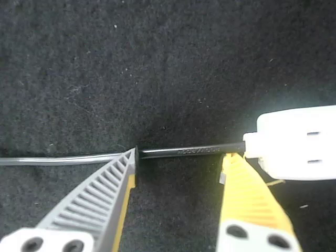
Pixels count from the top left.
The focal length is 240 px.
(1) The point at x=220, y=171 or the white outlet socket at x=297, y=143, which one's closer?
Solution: Looks like the white outlet socket at x=297, y=143.
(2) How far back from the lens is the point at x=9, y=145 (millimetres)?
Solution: It's about 127 mm away.
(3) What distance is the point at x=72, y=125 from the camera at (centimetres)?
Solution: Maybe 12.3 cm.
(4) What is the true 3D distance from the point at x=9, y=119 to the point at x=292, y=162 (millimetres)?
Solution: Roughly 138 mm in a straight line.
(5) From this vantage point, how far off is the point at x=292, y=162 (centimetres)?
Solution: The depth is 10.2 cm.
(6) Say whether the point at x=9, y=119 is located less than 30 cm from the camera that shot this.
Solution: yes
